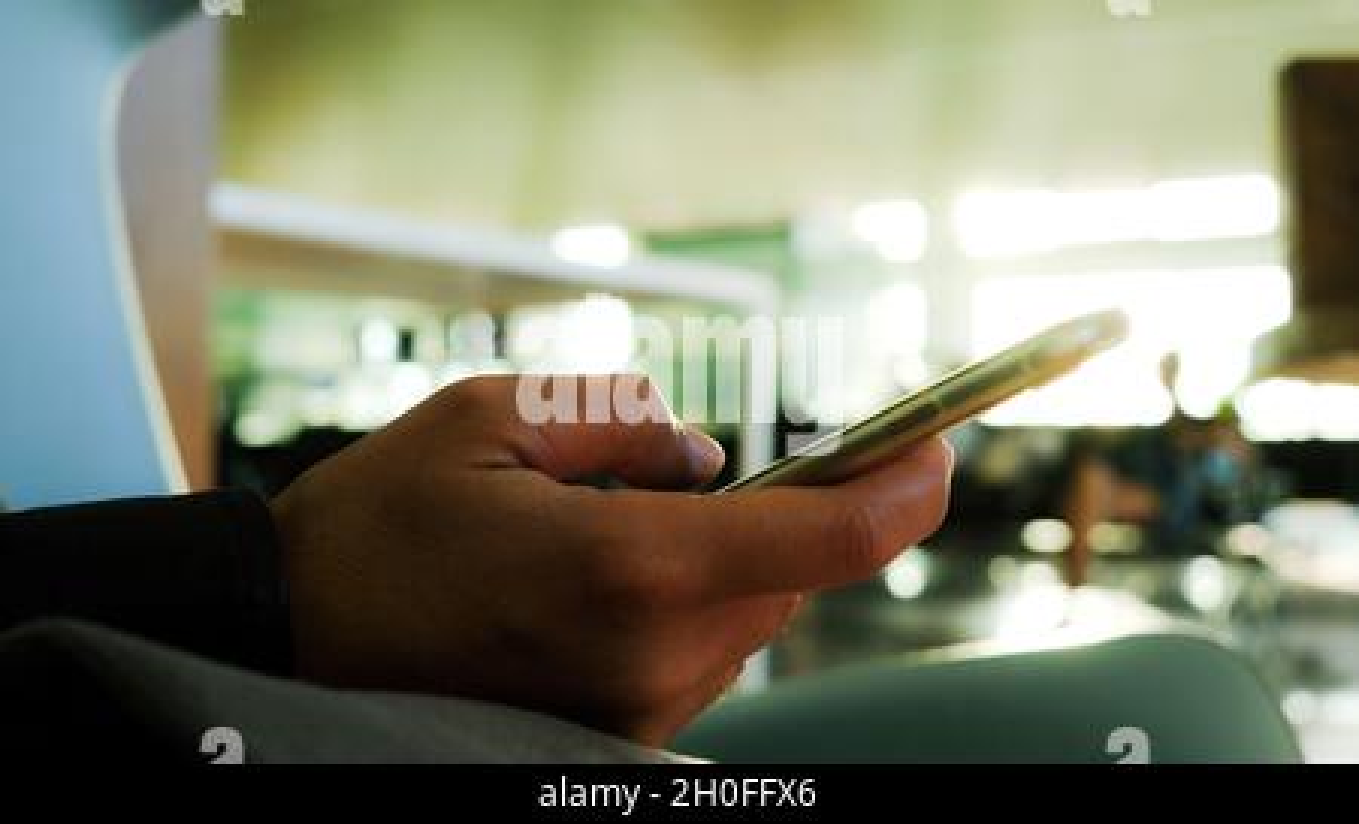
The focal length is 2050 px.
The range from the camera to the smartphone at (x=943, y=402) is 487 mm.
